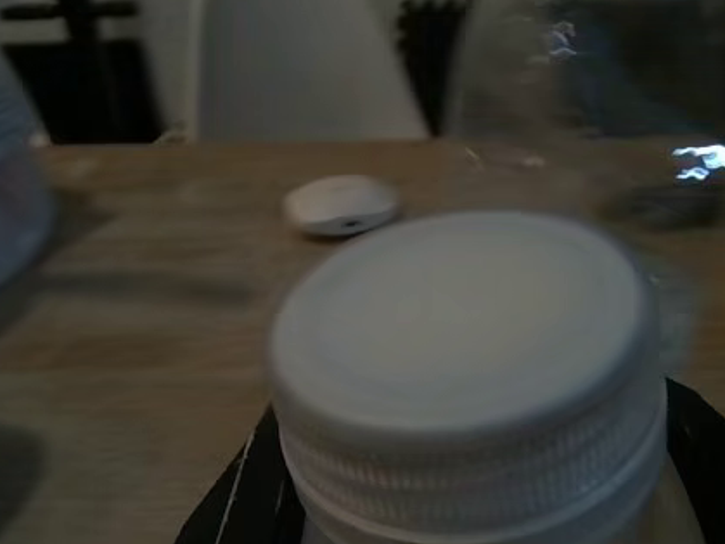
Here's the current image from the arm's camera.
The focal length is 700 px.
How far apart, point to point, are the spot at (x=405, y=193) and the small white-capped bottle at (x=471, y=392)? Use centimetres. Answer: 39 centimetres
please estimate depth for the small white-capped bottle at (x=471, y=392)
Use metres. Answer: 0.06 metres
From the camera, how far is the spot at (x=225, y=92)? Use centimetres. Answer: 100 centimetres
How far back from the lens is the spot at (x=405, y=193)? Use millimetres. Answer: 445 millimetres
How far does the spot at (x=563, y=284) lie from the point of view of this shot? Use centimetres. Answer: 7 centimetres
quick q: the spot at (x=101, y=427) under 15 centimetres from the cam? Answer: no
